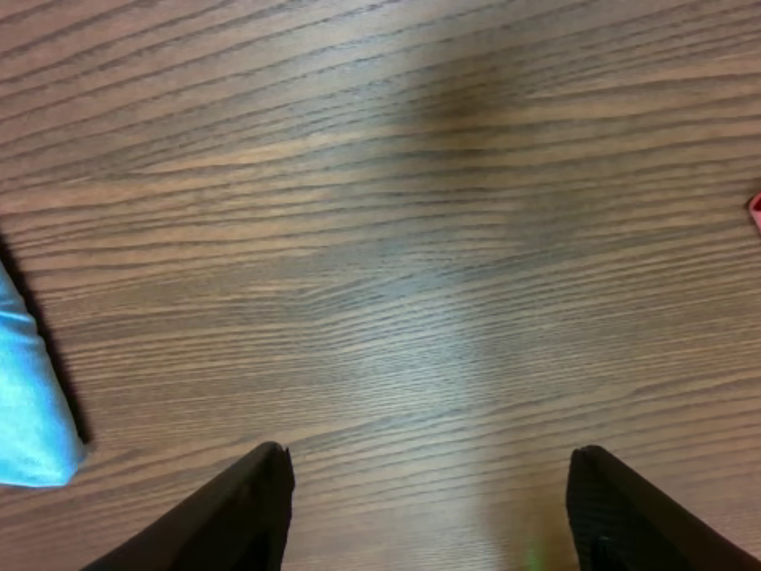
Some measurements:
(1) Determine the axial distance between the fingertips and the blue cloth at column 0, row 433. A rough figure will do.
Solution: Estimated 14cm.
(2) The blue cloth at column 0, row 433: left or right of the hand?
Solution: My answer: left.
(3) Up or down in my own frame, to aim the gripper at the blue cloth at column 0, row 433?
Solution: Go down.
